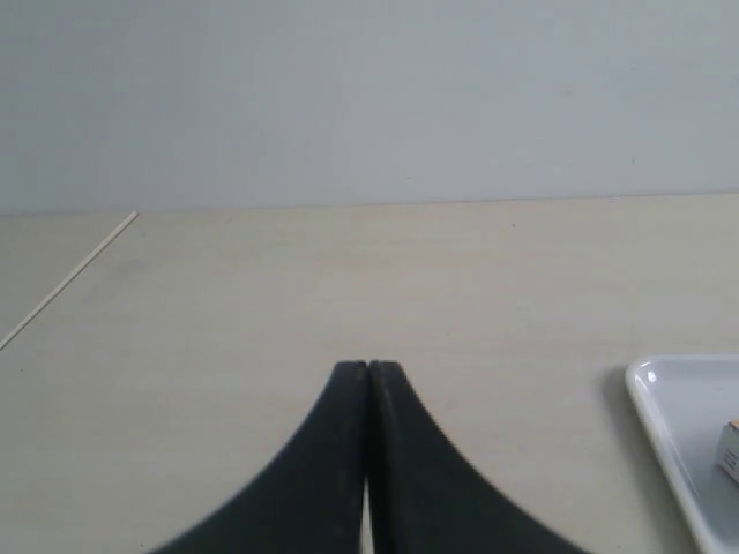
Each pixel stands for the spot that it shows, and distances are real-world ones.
From point column 599, row 533 to point column 449, row 127 it is 44.5 cm.
Point column 307, row 313 sits 50.6 cm from the camera.
The additional distance from the camera to point column 284, row 314, beyond point column 706, row 485, is 18.9 cm.
The distance separating point column 102, row 386 and point column 307, row 313 is roughly 17.1 cm.
